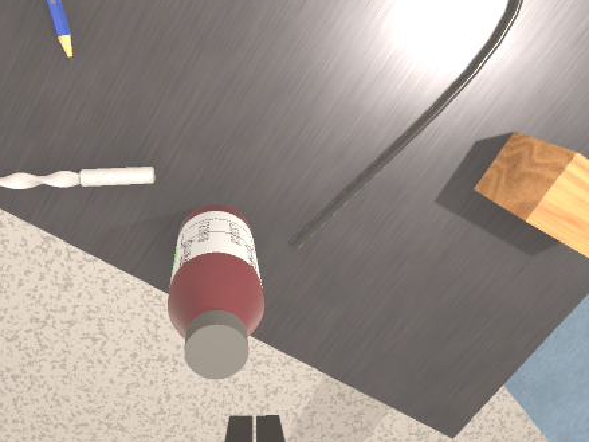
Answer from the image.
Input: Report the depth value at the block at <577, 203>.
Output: The block at <577, 203> sits about 32 cm away.
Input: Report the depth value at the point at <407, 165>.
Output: The point at <407, 165> sits about 36 cm away.
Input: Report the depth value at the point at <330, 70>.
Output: The point at <330, 70> sits about 33 cm away.
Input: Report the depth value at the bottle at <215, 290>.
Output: The bottle at <215, 290> sits about 25 cm away.
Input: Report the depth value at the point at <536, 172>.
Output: The point at <536, 172> sits about 33 cm away.
